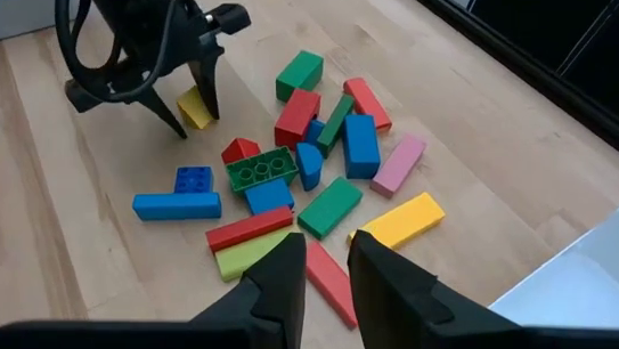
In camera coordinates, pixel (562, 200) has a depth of 0.375m.
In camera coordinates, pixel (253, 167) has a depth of 0.362m.
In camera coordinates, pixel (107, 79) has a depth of 0.314m.
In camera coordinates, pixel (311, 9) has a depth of 0.537m.
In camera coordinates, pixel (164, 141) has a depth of 0.392m.
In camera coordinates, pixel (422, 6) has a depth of 0.552m.
